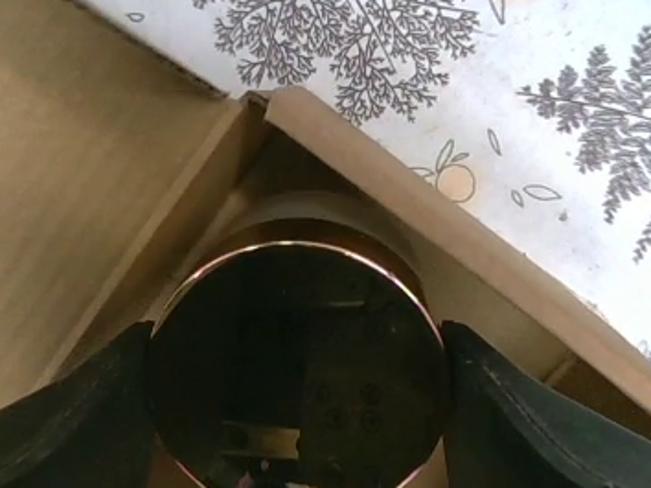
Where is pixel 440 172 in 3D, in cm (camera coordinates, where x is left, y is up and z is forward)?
(-2.9, 1.8, 18.5)

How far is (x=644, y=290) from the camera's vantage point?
18.9 cm

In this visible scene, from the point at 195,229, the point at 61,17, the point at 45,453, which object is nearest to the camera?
the point at 45,453

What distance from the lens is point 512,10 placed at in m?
0.17

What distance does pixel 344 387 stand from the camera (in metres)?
0.13

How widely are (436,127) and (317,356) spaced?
7.8 centimetres

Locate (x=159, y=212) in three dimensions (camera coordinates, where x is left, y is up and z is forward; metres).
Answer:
(0.030, 0.006, 0.131)

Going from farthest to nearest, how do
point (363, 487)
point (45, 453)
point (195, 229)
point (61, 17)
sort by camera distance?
1. point (195, 229)
2. point (363, 487)
3. point (61, 17)
4. point (45, 453)

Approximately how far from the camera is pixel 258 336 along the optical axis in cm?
12.9

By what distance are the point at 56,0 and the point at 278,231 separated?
0.05 meters

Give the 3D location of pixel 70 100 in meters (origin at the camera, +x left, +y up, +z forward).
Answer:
(0.042, 0.024, 0.118)

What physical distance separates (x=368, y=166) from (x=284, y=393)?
43 mm

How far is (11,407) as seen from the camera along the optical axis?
0.311ft

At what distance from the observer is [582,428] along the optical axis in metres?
0.09

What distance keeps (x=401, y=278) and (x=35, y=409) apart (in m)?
0.07

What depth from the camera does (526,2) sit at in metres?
0.17

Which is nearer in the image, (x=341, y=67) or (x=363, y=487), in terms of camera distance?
(x=363, y=487)

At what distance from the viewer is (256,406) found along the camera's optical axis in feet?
0.43

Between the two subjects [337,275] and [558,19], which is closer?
[337,275]

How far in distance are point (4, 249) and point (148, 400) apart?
0.04 meters

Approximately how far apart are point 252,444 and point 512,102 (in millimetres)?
105

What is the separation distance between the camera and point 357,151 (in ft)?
0.42

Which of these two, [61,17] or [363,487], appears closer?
[61,17]
